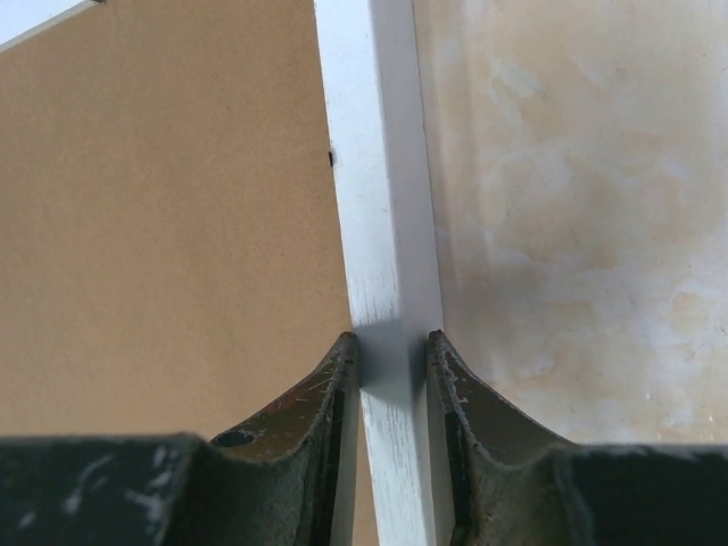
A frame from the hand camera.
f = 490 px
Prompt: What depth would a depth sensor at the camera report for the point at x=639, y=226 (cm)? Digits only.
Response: 12

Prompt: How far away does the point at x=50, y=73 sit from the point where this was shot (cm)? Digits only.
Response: 22

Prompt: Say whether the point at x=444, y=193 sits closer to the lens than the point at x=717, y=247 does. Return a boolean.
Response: False

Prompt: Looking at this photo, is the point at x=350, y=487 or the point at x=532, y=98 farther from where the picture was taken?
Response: point at x=532, y=98

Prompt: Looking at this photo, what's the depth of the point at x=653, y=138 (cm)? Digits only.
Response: 12

